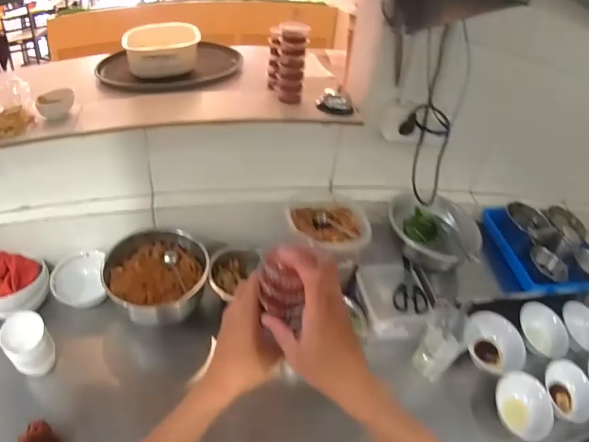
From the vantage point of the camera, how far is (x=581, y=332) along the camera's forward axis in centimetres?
92.8

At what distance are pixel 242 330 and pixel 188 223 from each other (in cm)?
48.1

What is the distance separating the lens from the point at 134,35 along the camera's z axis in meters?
0.989

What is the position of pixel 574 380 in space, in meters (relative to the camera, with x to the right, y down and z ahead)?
(0.690, 0.338, 0.795)

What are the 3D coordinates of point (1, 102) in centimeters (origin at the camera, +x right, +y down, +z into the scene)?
(-59.2, -28.1, 69.9)

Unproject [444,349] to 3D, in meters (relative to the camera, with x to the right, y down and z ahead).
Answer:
(0.305, 0.243, 0.775)

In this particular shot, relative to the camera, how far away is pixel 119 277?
0.770 meters

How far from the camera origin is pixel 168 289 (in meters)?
0.779

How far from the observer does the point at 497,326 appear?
88.5cm

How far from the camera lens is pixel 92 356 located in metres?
0.745

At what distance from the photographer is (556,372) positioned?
31.78 inches

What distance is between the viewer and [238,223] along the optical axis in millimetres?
870

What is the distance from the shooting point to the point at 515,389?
74.3 centimetres

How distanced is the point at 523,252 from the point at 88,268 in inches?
41.48
